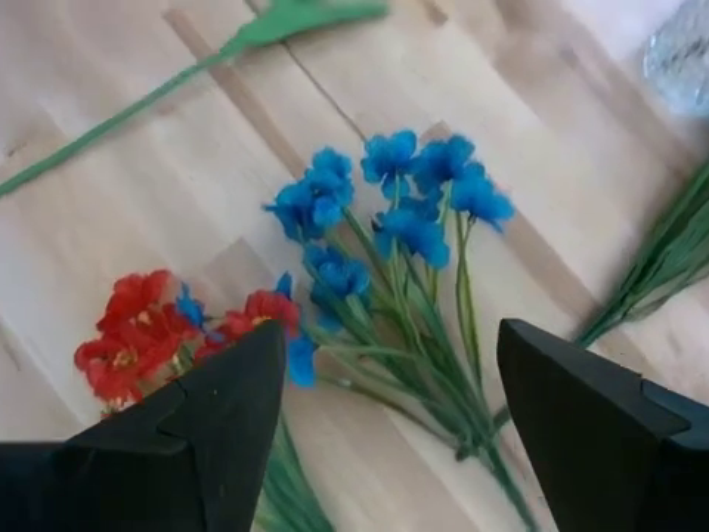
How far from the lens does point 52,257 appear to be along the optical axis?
0.275 m

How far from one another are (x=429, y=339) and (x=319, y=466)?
0.093 m

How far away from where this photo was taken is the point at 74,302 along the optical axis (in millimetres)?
273

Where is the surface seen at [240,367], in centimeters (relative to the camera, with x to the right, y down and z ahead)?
(-1.9, 1.7, 8.0)

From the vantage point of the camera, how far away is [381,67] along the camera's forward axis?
279 mm

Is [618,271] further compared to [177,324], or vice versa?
[618,271]

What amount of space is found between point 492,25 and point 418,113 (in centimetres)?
6.9

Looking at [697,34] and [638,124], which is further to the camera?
[638,124]

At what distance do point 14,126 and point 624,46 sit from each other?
0.360 metres

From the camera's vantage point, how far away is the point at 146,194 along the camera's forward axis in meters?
0.276

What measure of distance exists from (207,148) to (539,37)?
204 millimetres

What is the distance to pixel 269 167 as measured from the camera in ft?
0.903

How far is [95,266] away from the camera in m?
0.274

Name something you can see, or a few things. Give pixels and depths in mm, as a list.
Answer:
- red spray [154,325]: 214 mm
- blue spray [412,232]: 231 mm

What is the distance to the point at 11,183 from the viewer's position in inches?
10.91

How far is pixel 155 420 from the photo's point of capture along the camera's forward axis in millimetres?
63

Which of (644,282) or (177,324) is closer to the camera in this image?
(177,324)

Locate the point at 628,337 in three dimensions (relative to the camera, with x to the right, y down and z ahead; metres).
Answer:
(0.151, 0.039, 0.262)
